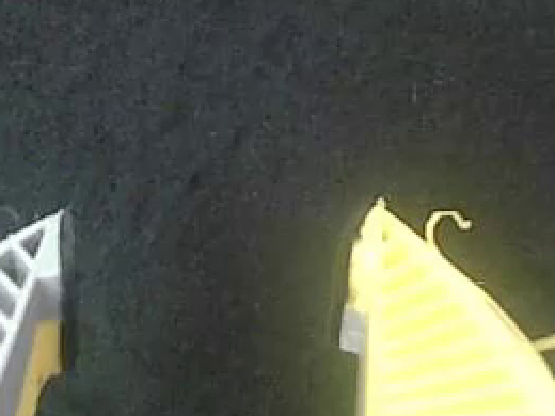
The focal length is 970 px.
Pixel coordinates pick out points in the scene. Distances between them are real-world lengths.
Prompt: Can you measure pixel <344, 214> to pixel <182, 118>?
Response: 3.5 centimeters

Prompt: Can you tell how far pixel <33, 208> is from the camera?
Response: 17.3 centimeters

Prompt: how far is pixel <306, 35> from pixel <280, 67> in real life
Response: 0.9 centimeters

